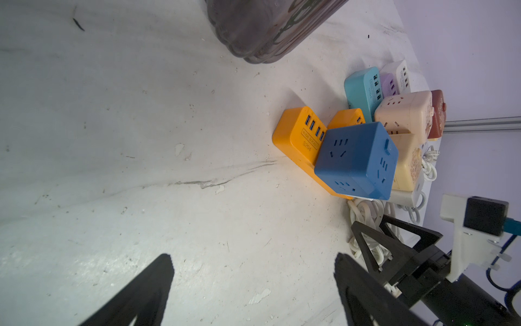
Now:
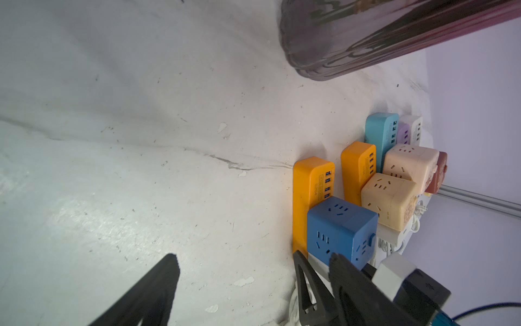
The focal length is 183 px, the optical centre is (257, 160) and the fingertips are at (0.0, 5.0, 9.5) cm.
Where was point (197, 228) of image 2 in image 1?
[186, 263]
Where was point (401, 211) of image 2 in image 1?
[406, 169]
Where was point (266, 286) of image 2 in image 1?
[287, 291]
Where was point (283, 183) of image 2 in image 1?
[270, 182]
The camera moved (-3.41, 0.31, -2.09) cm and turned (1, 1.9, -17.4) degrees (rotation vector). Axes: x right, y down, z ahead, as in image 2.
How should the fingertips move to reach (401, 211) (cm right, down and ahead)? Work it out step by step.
Same point in image 1: (406, 169)
Lens distortion: small
Without the rotation = (406, 169) rotated by (-1, -1.9, 17.4) degrees = (387, 214)
Parallax in x = 387 - 401 = -14 px
Pixels from centre = 387 - 257 = 130 px
Depth = (focal length * move right - pixels from centre * move ahead) / parallax = (183 * (-3.41) - 130 * (-2.09)) / (-14) = (-624.03 - (-271.7)) / (-14) = -352.33 / (-14) = 25.2 cm
Right of the camera ~ 19.9 cm
Down from the camera ~ 6.5 cm
From the fingertips = (right, down, depth) - fingertips = (19.9, 6.5, 25.2) - (0.0, 5.0, 9.5) = (19.9, 1.5, 15.7) cm
Between the fingers? no
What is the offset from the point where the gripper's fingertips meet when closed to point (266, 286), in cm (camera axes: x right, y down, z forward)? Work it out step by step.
Same point in image 1: (287, 291)
Lens distortion: small, but non-square pixels can throw off triangulation
Depth by eye ~ 26.7 cm
Right of the camera ~ 1.4 cm
Down from the camera ~ 17.2 cm
From the fingertips = (right, down, depth) - fingertips = (1.4, 17.2, 26.7) - (0.0, 5.0, 9.5) = (1.4, 12.2, 17.2) cm
Between the fingers? no
